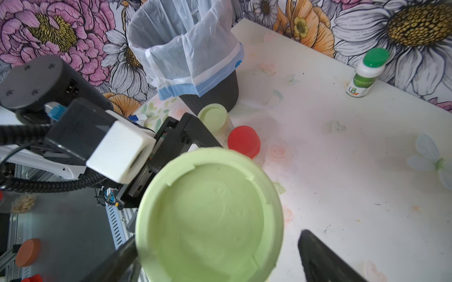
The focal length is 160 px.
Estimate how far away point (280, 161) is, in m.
0.42
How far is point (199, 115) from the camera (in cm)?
38.9
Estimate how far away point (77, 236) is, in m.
0.52
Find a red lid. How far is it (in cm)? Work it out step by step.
Location: (244, 141)
Edge pixels: (230, 133), (260, 147)
Span in pixels = √((260 - 230)² + (147 - 133)²) = 33 px
Actual span ≈ 7.1 cm
Distance = focal length · actual span / span in pixels = 160 · 7.1 / 33 = 34.4 cm
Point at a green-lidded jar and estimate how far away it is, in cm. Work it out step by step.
Location: (371, 67)
Edge pixels: (358, 65), (376, 79)
Span in pixels = √((376 - 358)² + (79 - 65)²) = 23 px
Actual span ≈ 5.1 cm
Distance = focal length · actual span / span in pixels = 160 · 5.1 / 23 = 35.5 cm
